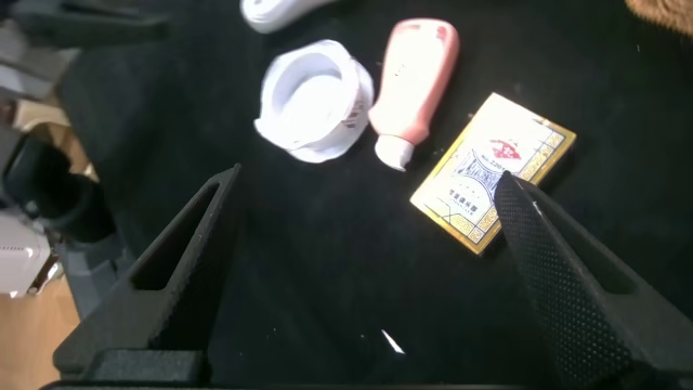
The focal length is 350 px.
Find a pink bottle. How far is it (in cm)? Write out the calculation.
Pixel: (422, 52)
Opposite edges: (382, 160), (433, 20)
Span in the image = √((433 − 382)² + (160 − 20)²) = 149 px
Physical span ≈ 10.9 cm
Distance = focal length × physical span ÷ span in the image = 350 × 10.9 ÷ 149 = 25.6 cm
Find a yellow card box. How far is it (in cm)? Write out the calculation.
Pixel: (511, 141)
Opposite edges: (445, 229), (535, 114)
Span in the image = √((535 − 445)² + (229 − 114)²) = 146 px
Physical span ≈ 9.3 cm
Distance = focal length × physical span ÷ span in the image = 350 × 9.3 ÷ 146 = 22.3 cm
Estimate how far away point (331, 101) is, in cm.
30.0
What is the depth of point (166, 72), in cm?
46.0
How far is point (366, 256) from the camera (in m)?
0.283
